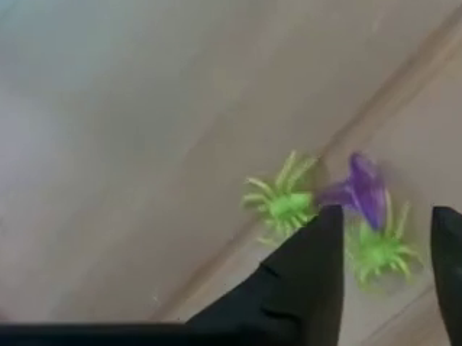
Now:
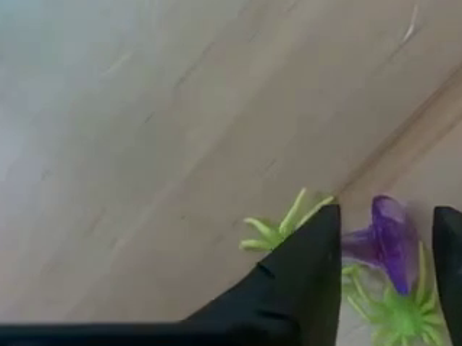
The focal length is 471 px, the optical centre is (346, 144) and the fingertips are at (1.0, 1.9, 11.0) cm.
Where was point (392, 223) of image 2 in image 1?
[366, 176]
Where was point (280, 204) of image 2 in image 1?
[274, 163]
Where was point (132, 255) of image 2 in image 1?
[143, 219]
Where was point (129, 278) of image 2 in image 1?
[140, 240]
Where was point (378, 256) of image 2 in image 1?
[355, 202]
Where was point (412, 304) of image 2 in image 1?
[382, 239]
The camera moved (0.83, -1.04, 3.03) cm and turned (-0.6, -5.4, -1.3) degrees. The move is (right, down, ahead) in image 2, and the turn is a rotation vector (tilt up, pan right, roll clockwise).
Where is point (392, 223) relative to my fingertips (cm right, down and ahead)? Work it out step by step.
Same point in image 1: (366, 176)
Lens distortion: small
Corrected for the turn = (366, 176) rotated by (0.6, 5.4, 1.3) degrees = (410, 172)
Disparity in y = 172 - 223 = -51 px
Pixels from centre = 172 - 144 = 28 px
Depth = (focal length × move down - pixels from centre × move ahead) / disparity = (471 × (-1.04) - 28 × 3.03) / (-51) = (-489.84 - 84.84) / (-51) = -574.68 / (-51) = 11.3 cm
Right of the camera = (x - centre x) × depth / focal length = (392 - 346) × 11.3 / 471 = 1.1 cm
Down from the camera = (y - centre y) × depth / focal length = (223 - 144) × 11.3 / 471 = 1.9 cm
From the fingertips = (right, down, depth) - fingertips = (1.1, 1.9, 11.3) - (1.0, 1.9, 11.0) = (0.1, 0.0, 0.3) cm
Would closing now pinch that exact spot? yes
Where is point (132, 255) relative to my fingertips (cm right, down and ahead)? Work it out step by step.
Same point in image 1: (143, 219)
Lens distortion: small
Corrected for the turn = (143, 219) rotated by (0.6, 5.4, 1.3) degrees = (192, 207)
Disparity in x = 192 - 132 = 60 px
Pixels from centre = 192 - 346 = -154 px
Depth = (focal length × move right - pixels from centre × move ahead) / disparity = (471 × 0.83 - (-154) × 3.03) / 60 = (390.93 - (-466.62)) / 60 = 857.55 / 60 = 14.3 cm
Right of the camera = (x - centre x) × depth / focal length = (132 - 346) × 14.3 / 471 = -6.5 cm
Down from the camera = (y - centre y) × depth / focal length = (255 - 144) × 14.3 / 471 = 3.4 cm
From the fingertips = (right, down, depth) - fingertips = (-6.5, 3.4, 14.3) - (1.0, 1.9, 11.0) = (-7.5, 1.5, 3.3) cm
Would closing now pinch that exact spot? no
